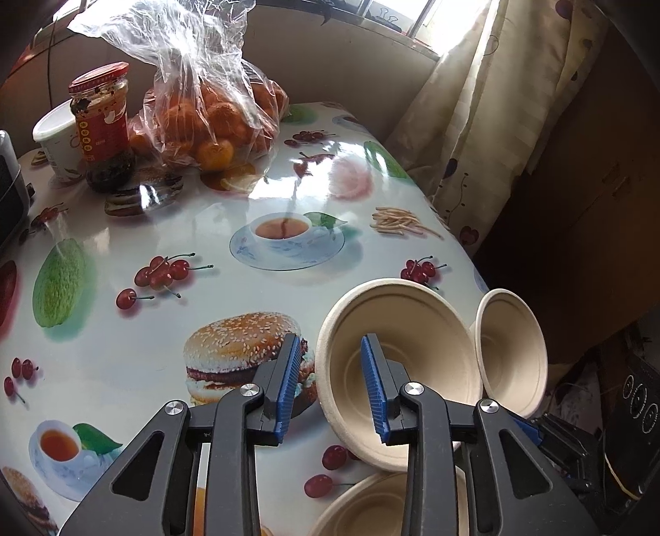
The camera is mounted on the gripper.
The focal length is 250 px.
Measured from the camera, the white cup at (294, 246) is 0.229 meters away.
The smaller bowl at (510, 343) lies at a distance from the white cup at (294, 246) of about 0.255 meters.
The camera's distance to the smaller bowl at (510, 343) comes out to 0.224 meters.
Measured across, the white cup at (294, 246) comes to 0.069 meters.
